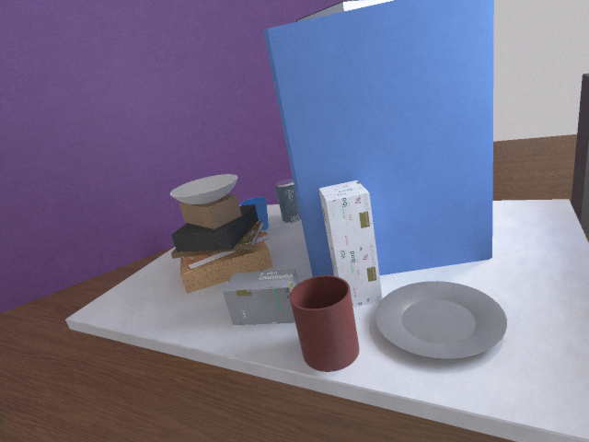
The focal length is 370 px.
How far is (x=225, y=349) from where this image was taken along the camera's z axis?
0.629 m

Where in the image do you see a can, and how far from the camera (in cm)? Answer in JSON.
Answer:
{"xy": [287, 201], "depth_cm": 108.7}

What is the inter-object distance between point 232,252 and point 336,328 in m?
0.418

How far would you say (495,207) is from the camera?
3.085 feet

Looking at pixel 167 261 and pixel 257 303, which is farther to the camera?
pixel 167 261

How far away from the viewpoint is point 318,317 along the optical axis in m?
0.502

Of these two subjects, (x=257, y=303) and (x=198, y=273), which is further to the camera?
(x=198, y=273)

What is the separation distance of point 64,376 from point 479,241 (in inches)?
86.44

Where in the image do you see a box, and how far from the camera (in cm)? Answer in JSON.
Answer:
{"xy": [217, 236], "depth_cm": 81.2}

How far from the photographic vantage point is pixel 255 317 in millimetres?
671

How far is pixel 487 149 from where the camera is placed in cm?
64.7

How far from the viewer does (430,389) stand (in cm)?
47.6

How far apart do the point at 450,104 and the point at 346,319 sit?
402mm

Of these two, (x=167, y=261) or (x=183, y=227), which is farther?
(x=167, y=261)

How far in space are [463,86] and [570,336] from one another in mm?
413

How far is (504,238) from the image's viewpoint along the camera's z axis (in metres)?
0.792

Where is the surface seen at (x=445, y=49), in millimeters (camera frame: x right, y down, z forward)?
(245, -277, 590)

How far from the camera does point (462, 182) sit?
671mm

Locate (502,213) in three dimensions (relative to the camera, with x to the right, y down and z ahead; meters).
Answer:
(0.514, -0.019, 0.904)

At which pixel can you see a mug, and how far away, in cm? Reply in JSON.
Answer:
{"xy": [326, 325], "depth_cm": 50.6}
